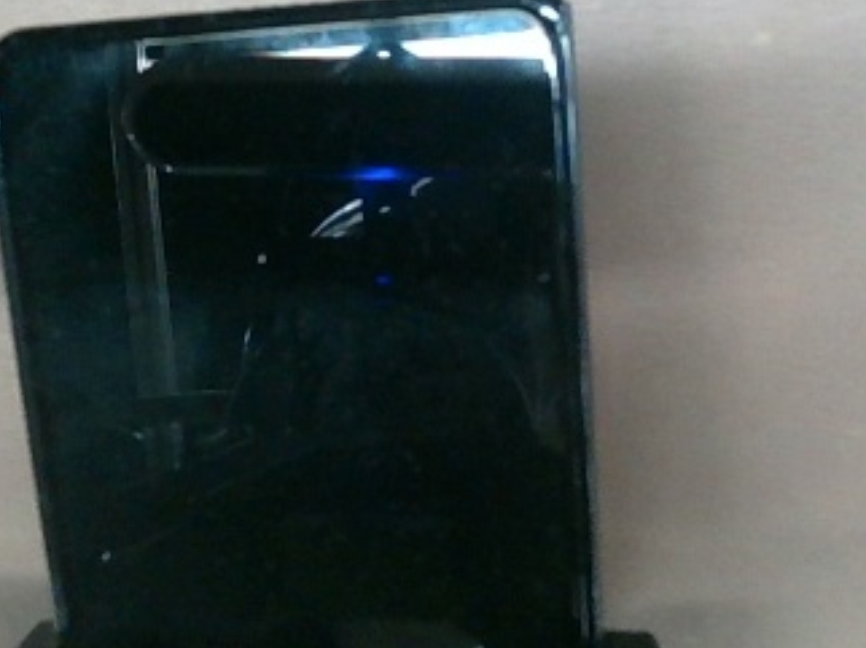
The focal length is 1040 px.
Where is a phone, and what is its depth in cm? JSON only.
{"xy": [289, 229], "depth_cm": 11.9}
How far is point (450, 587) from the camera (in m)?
0.129
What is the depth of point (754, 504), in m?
0.155
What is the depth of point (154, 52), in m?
0.116
